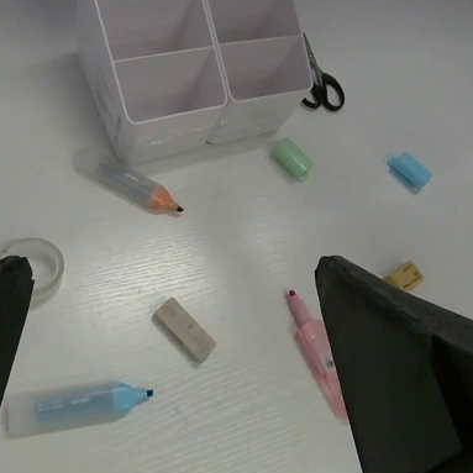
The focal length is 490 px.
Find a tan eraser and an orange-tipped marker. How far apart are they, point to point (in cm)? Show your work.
Tan eraser: pixel (172, 316), depth ≈ 38.9 cm
Orange-tipped marker: pixel (95, 164), depth ≈ 43.4 cm
Difference in the image plane ≈ 14.5 cm
Depth difference = 43.4 - 38.9 = 4.5 cm
Distance = √(difference in the image plane² + depth difference²) = √(14.5² + 4.5²) = 15.2 cm
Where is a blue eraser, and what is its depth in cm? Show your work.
Position in the image: (411, 171)
Edge pixels: (397, 157), (425, 185)
Apparent size = √((425 - 397)² + (185 - 157)²) = 40 px
Real size ≈ 4.2 cm
Depth = focal length · real size / apparent size = 490 · 4.2 / 40 = 51.5 cm
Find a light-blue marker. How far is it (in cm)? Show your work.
Position in the image: (43, 411)
Edge pixels: (6, 417), (152, 393)
Apparent size = √((152 - 6)² + (417 - 393)²) = 148 px
Real size ≈ 10.3 cm
Depth = focal length · real size / apparent size = 490 · 10.3 / 148 = 34.1 cm
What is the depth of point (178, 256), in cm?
42.2
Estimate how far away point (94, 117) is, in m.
0.460
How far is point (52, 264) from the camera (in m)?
0.389
